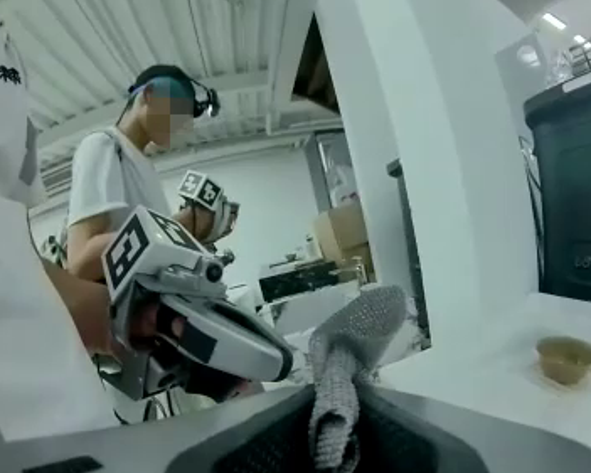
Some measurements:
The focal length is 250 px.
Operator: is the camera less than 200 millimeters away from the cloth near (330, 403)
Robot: yes
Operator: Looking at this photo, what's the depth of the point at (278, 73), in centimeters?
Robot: The camera is 222.2 centimeters from the point at (278, 73).
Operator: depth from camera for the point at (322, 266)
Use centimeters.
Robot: About 156.9 centimeters.
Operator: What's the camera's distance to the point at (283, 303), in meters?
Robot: About 1.033 meters from the camera.
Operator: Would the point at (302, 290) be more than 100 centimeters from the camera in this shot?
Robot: yes
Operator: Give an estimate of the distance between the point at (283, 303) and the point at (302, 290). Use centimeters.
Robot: It's about 49.8 centimeters.
